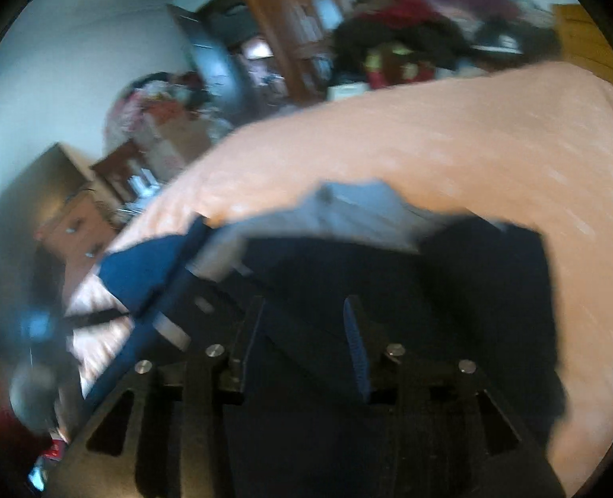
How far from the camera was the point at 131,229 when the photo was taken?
752 millimetres

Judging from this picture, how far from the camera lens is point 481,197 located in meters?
0.286

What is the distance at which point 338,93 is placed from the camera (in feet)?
4.339

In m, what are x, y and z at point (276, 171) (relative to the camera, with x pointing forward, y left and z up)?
(0.585, 0.075, 0.192)

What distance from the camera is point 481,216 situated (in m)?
0.265

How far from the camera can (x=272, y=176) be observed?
0.567 metres

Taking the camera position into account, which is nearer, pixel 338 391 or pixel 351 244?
pixel 338 391

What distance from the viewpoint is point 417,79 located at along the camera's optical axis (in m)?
1.113

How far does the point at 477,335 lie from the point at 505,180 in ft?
0.934

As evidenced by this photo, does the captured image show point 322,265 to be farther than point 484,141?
No

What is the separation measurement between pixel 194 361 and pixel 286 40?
223.9 cm

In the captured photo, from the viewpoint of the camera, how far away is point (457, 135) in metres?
0.423

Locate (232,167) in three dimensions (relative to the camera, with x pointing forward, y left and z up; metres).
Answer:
(0.752, 0.242, 0.269)

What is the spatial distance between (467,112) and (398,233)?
53.0cm

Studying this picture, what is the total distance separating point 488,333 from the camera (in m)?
0.149

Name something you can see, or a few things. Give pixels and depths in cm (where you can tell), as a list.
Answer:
- dresser (80, 231)
- grey collar (346, 216): 32.5 cm

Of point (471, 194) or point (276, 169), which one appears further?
point (276, 169)

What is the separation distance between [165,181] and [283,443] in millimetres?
1912
